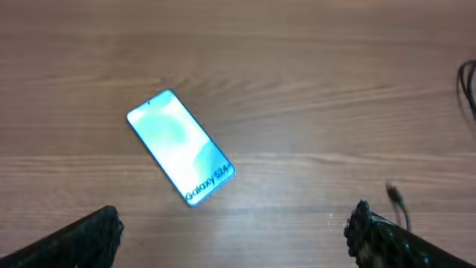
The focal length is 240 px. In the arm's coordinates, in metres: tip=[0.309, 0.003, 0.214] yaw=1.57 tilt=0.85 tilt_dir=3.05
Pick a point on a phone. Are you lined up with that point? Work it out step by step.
Phone: pixel (181, 147)
Going straight down, the gripper lands at: (218, 228)
Offset right in the image ≈ -0.054 m
Offset up in the image ≈ 0.099 m
Image right, in the arm's axes = (cos(yaw), sin(yaw)) = (cos(1.57), sin(1.57)) = (0.001, 1.000)
Image up, in the arm's axes = (-sin(yaw), cos(yaw)) = (-1.000, 0.001)
Move = offset right × image right + offset up × image up = -0.054 × (0.001, 1.000) + 0.099 × (-1.000, 0.001) = (-0.099, -0.054) m
Goal = tip + move = (0.309, 0.003) + (-0.099, -0.054) = (0.210, -0.051) m
Length of the move = √((-0.099)² + (-0.054)²) = 0.113 m
Lined up (within 0.02 m)? 0.113 ≥ 0.02, so no
